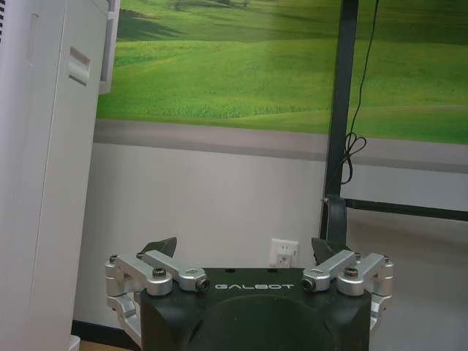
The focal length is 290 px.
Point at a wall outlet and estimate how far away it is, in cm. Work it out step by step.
Pixel: (283, 250)
Edges: (270, 252), (297, 254)
Span in the image = sqrt((297 - 270)^2 + (254 - 252)^2) = 27 px
True span ≈ 8.2 cm
Distance from the camera = focal length * true span / span in the image = 290 * 8.2 / 27 = 88.1 cm
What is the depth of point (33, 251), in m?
0.61
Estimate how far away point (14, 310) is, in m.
0.58
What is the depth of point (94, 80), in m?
0.76
